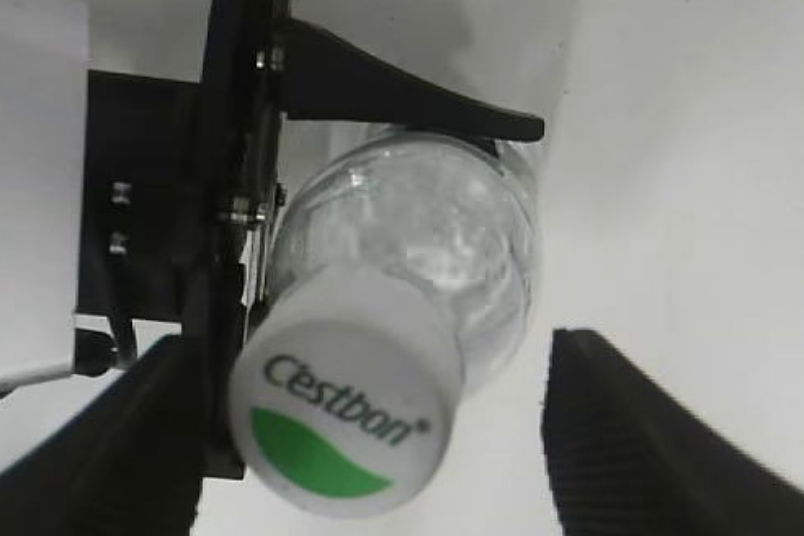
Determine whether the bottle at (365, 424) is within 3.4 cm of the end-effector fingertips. Yes.
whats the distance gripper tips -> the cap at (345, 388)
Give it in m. 0.015 m.
